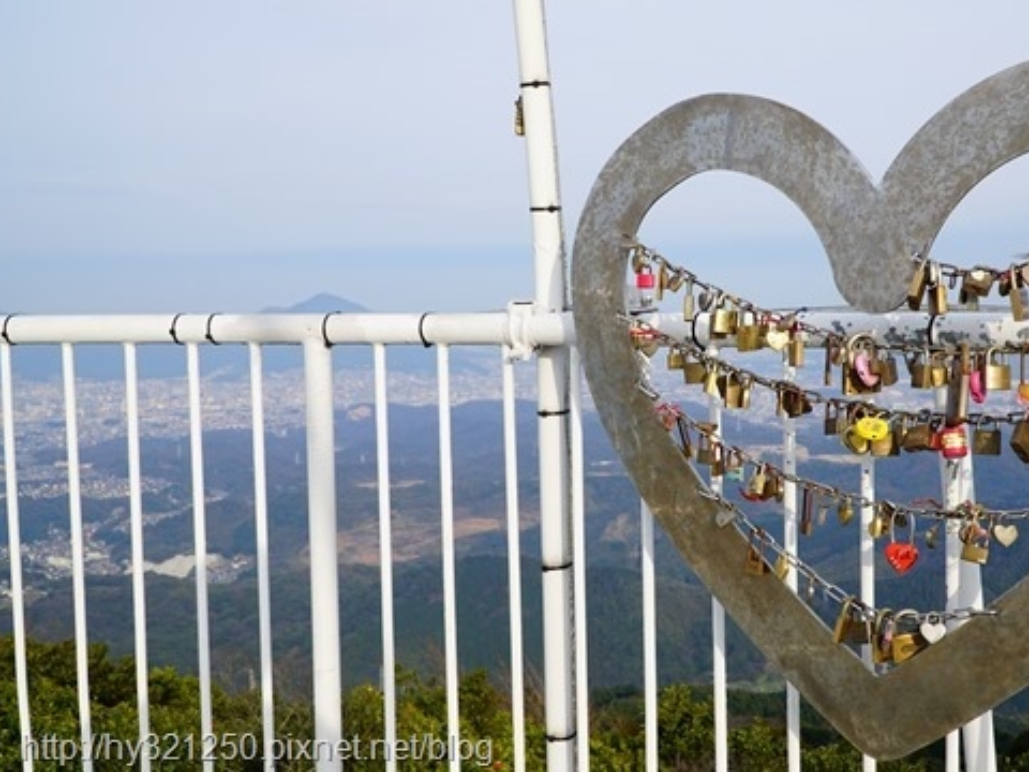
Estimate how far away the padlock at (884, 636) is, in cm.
204.5
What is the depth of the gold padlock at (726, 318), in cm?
209.4
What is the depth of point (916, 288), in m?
1.899
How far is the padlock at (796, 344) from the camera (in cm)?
203.5
